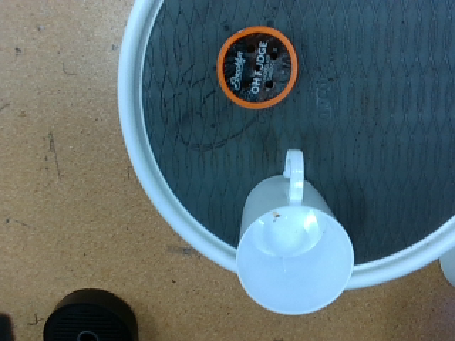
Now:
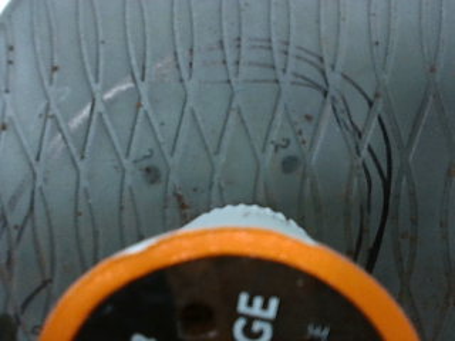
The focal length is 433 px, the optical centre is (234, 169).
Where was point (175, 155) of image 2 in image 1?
[233, 21]
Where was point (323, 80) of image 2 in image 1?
out of view
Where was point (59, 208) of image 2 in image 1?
[196, 40]
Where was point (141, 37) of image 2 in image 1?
out of view
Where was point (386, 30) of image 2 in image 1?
out of view
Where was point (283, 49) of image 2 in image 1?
out of view
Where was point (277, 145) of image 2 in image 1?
[265, 17]
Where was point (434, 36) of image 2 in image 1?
out of view
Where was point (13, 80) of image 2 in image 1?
out of view
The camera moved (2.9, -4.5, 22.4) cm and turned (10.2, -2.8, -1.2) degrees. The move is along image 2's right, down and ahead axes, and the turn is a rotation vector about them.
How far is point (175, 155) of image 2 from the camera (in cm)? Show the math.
Match in image 1: (233, 21)
Lens distortion: small
Corrected for the turn = (233, 21) rotated by (-10.2, 2.8, 1.2) degrees = (256, 103)
Parallax in x = 256 - 175 = 81 px
Pixels from centre = 256 - 234 = 22 px
Depth = (focal length * move right - pixels from centre * move ahead) / parallax = (433 * 2.9 - 22 * 22.4) / 81 = (1255.7 - 492.8) / 81 = 762.9 / 81 = 9.4 cm
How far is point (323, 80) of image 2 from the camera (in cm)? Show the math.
Match in image 1: out of view, so can't triangulate
Depth: about 9.0 cm
